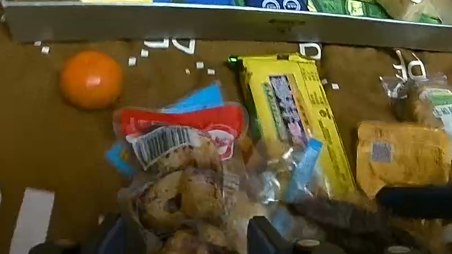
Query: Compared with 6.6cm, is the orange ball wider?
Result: no
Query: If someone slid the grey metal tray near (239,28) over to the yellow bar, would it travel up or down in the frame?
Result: down
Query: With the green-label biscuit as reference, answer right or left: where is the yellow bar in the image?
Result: left
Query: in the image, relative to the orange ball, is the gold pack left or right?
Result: right
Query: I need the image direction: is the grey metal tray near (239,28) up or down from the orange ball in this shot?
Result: up
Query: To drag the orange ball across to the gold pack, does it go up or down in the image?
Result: down
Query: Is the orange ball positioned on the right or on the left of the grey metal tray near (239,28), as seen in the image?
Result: left
